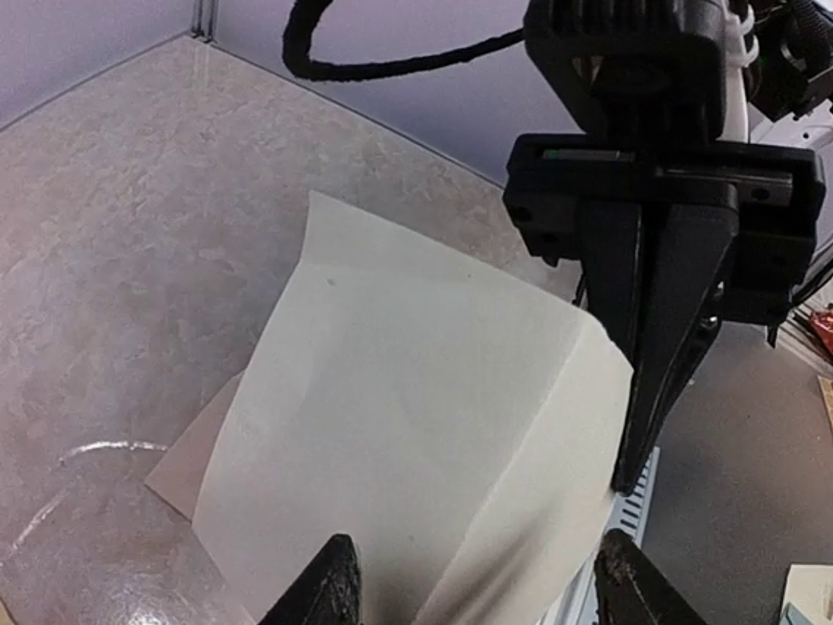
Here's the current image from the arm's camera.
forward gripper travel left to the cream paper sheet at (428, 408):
1.9 cm.
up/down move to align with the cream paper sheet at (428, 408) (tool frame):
2.3 cm up.
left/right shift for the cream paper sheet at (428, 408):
0.9 cm left.
